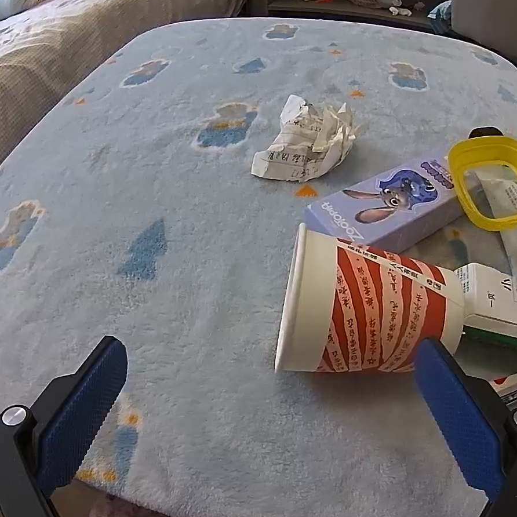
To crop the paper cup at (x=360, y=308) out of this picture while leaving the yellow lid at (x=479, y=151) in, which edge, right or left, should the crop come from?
left
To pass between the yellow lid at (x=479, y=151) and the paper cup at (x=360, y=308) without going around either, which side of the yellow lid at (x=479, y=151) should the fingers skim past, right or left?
left
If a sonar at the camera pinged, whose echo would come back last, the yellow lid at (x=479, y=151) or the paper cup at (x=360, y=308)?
the yellow lid
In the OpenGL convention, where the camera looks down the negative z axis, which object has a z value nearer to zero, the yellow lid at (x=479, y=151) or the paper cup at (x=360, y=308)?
the paper cup
